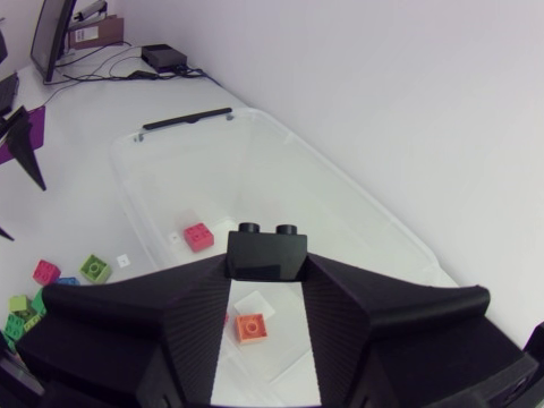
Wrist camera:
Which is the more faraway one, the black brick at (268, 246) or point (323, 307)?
The black brick at (268, 246) is the farther one.
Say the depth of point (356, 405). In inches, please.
Depth: 1.6 in.
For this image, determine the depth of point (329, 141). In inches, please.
22.4 in or so.
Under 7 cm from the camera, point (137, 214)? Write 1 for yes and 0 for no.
0
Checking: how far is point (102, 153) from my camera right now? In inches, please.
That's 17.1 in.
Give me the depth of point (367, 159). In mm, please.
Depth: 512 mm.
